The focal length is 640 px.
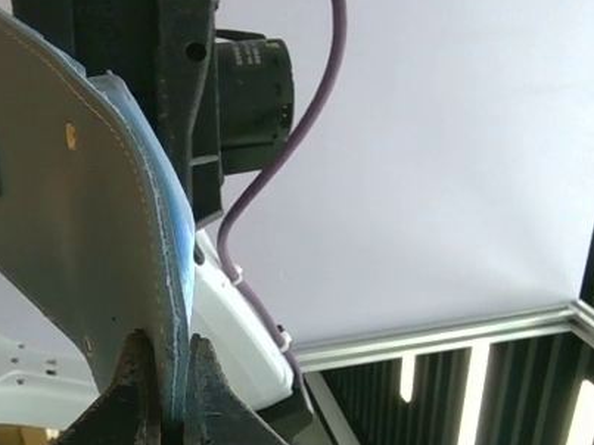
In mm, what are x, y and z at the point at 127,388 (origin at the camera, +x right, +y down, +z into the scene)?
(-28, 28, 101)

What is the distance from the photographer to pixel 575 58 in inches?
33.29

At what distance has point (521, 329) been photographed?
0.977 meters

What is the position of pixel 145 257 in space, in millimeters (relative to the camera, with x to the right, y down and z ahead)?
(-29, 7, 119)

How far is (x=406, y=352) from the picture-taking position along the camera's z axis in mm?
940

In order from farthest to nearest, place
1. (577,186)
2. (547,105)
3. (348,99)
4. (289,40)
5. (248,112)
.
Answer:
(577,186) > (547,105) > (348,99) > (289,40) > (248,112)

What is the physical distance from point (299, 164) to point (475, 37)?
243 millimetres

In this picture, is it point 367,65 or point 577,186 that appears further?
point 577,186

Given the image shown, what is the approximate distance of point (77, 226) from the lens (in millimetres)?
153

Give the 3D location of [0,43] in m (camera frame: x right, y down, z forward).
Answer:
(-0.073, -0.045, 0.151)

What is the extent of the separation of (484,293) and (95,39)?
803 millimetres

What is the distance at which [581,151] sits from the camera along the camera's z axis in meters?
0.902

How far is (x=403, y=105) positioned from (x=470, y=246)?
0.756ft

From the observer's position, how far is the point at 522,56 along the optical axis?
823 mm

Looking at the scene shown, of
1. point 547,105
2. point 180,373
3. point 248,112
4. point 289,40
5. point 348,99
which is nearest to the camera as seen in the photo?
point 180,373

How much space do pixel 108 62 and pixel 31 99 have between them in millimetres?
100

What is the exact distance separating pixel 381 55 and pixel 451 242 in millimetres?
276

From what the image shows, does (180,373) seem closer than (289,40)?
Yes

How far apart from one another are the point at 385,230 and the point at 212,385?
2.509 ft

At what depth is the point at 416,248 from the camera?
88.7cm

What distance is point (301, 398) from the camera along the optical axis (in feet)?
1.703

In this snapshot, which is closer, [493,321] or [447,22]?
[447,22]

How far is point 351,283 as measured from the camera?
87.8cm
